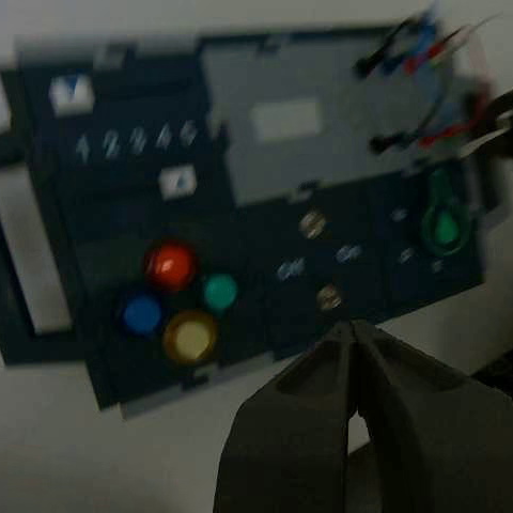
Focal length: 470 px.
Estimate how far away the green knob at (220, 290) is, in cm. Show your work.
Physical span ≈ 2.3 cm
Edges: (220, 274), (220, 311)
Span in the image = 311 - 274 = 37 px
Distance = focal length * physical span / span in the image = 470 * 2.3 / 37 = 29.2 cm
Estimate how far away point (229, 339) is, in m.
0.298
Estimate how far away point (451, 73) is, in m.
0.374
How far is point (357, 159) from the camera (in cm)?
34.0
